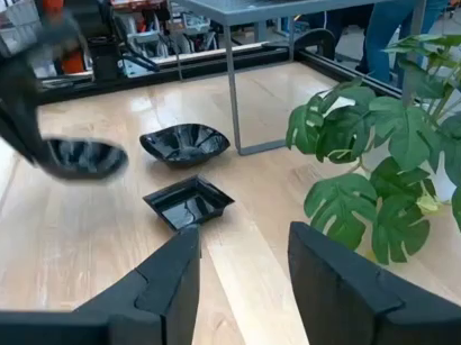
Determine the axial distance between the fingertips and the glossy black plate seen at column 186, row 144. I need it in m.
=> It's 0.310 metres.
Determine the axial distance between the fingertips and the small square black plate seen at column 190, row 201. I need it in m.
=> It's 0.212 metres.
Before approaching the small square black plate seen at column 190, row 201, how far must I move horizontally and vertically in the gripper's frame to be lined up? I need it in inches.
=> To center the small square black plate seen at column 190, row 201 on the tool axis, the gripper moves 1.0 inches to the left and 3.4 inches down.
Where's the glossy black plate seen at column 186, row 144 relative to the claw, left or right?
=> It's left for the glossy black plate seen at column 186, row 144.
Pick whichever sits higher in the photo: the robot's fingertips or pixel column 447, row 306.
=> The robot's fingertips are higher in the photo.
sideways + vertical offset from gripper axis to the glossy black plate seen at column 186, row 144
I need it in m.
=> The sideways and vertical offset from the gripper's axis to the glossy black plate seen at column 186, row 144 is 0.035 metres to the left and 0.058 metres down.
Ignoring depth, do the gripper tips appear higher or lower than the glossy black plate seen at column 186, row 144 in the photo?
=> In the photo, the gripper tips appear lower than the glossy black plate seen at column 186, row 144.
